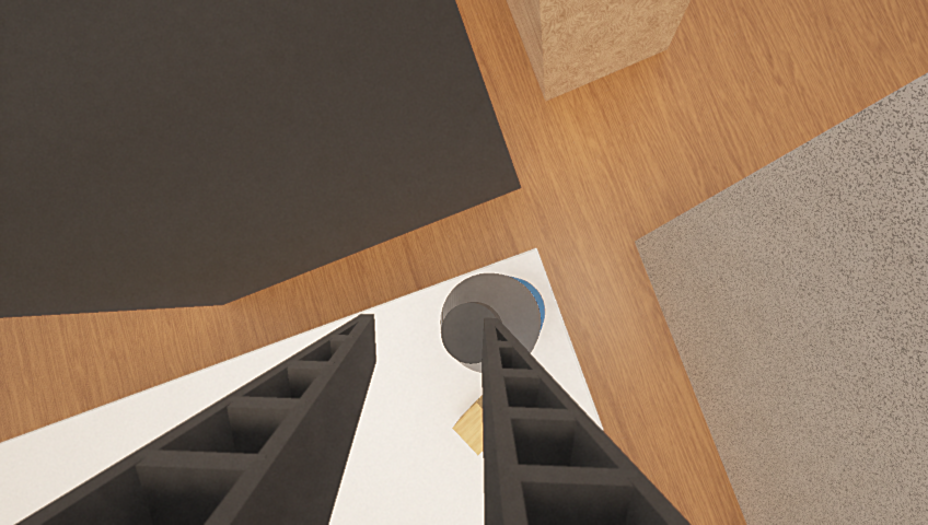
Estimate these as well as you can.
The gap between the jaw tips and the block @ (472,427) is about 27.9 centimeters.
The off-center distance of the bottle @ (471,315) from the gripper centerline is 1.2 centimeters to the right.
You point straight at the spot at (399,385) after moving 5.8 centimeters to the left and 19.8 centimeters down.
The spot at (908,258) sits 40.7 centimeters from the gripper's fingertips.
Along the gripper's pointing direction, the spot at (399,385) lies ahead of the fingertips by 24.5 centimeters.
